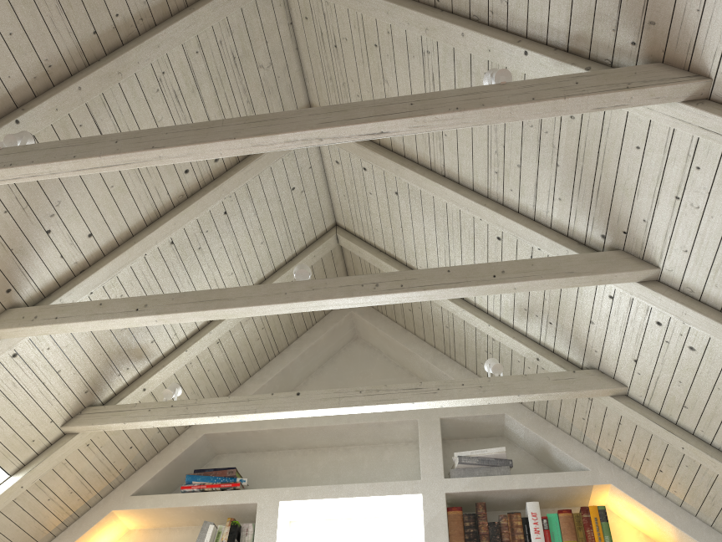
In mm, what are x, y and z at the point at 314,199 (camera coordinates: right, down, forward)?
(-200, -302, 3207)

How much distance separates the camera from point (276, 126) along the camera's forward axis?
5.90 ft

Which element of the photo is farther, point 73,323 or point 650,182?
point 73,323

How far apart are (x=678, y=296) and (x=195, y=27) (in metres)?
1.66

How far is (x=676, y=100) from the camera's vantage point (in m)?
1.72

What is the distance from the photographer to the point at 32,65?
2.11 metres

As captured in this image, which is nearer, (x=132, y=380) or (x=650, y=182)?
(x=650, y=182)

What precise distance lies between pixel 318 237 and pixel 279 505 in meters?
1.19

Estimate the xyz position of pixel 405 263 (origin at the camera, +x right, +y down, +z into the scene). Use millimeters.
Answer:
(189, -27, 3152)

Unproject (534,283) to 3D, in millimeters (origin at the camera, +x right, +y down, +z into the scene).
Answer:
(503, 40, 2163)

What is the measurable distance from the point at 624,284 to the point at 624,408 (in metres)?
0.59

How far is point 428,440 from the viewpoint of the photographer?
3108mm

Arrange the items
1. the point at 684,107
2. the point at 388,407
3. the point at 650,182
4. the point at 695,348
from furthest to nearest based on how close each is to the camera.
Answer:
the point at 388,407 → the point at 695,348 → the point at 650,182 → the point at 684,107

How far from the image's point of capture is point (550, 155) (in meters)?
2.17

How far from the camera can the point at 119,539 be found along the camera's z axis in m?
3.19

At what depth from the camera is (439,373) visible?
11.1ft

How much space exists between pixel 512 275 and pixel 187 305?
0.99 m

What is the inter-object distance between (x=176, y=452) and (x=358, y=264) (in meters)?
1.21

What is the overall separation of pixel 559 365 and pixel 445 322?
63cm

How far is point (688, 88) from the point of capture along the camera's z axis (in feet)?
5.58

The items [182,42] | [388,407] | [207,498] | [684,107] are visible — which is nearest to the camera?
[684,107]

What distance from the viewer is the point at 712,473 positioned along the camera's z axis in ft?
8.21

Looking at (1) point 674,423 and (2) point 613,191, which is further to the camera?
(1) point 674,423
